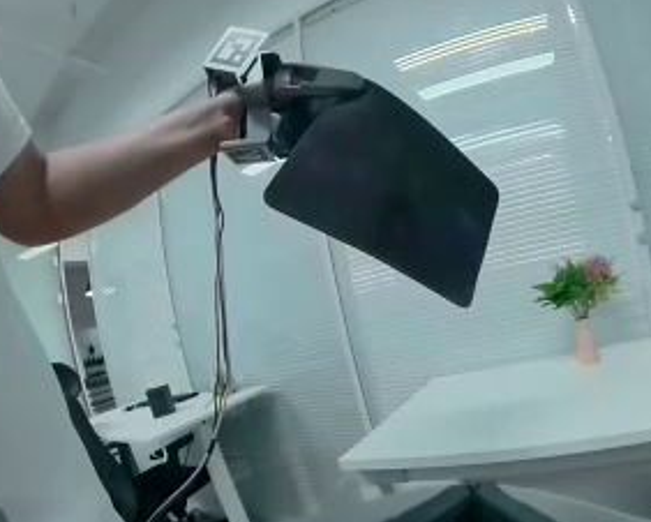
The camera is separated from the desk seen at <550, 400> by 62 centimetres.
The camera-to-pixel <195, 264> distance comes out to 212 centimetres.
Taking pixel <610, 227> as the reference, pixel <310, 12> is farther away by 86 centimetres.
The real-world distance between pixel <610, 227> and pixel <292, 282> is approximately 132 centimetres.
